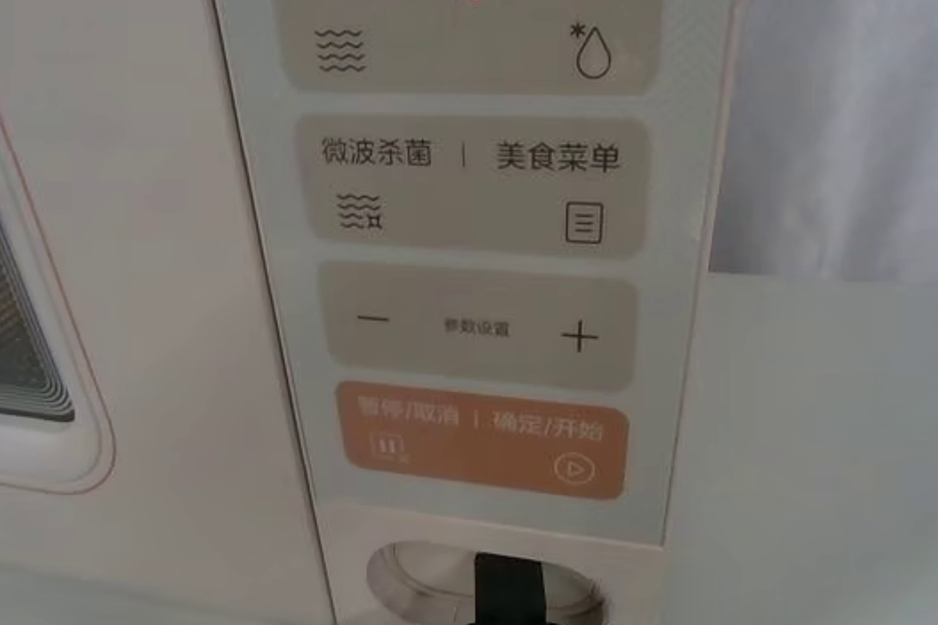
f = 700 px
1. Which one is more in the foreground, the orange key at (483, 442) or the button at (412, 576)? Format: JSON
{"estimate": "orange key"}
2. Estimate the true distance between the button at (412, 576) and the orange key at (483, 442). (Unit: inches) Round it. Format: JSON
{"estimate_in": 2}
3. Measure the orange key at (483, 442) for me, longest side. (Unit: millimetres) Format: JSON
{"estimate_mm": 58}
